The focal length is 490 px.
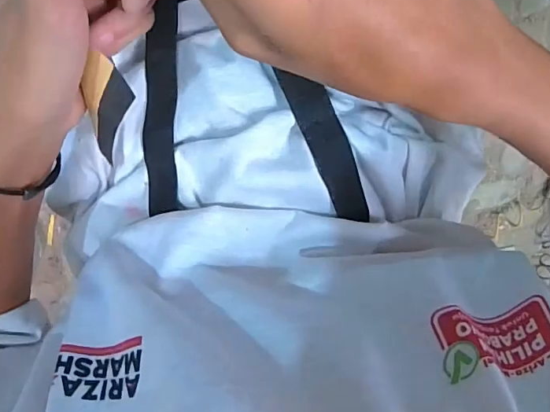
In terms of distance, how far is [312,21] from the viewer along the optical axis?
0.412ft

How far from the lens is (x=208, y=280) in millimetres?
270

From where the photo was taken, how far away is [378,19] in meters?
0.129

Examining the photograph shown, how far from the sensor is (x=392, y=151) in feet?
0.954

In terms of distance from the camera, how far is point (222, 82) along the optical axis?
10.60 inches

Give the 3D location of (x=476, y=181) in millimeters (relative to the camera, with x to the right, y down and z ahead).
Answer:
(154, -14, 347)

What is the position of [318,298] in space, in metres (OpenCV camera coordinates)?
(0.023, 0.049, 0.252)

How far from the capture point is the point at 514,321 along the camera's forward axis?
214 millimetres

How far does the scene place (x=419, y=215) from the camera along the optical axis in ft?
1.055

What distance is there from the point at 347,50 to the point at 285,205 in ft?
0.542

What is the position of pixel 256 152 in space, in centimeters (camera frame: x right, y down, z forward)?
(-1.0, -3.0, 27.4)

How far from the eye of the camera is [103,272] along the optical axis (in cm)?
26.2

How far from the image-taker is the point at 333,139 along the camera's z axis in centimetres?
28.6
